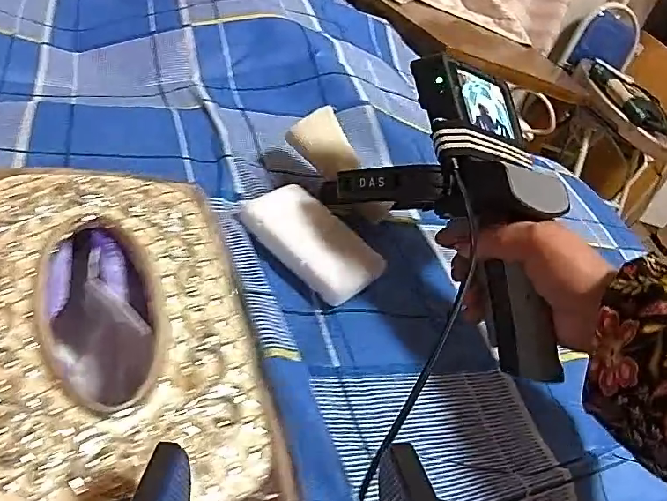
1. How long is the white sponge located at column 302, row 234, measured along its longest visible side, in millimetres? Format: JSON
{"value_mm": 98}
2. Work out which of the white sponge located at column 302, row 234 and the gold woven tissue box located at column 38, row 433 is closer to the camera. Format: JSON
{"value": "gold woven tissue box"}
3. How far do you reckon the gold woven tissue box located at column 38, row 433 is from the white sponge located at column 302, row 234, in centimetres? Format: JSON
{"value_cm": 26.5}
